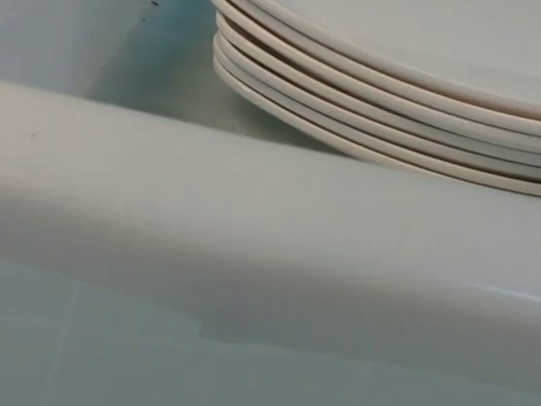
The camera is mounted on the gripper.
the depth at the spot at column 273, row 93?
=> ~0.400 m
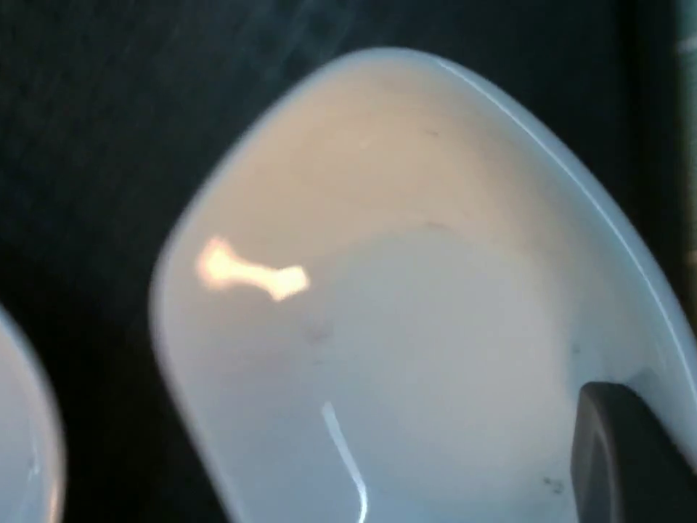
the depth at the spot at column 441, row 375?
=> ~0.158 m
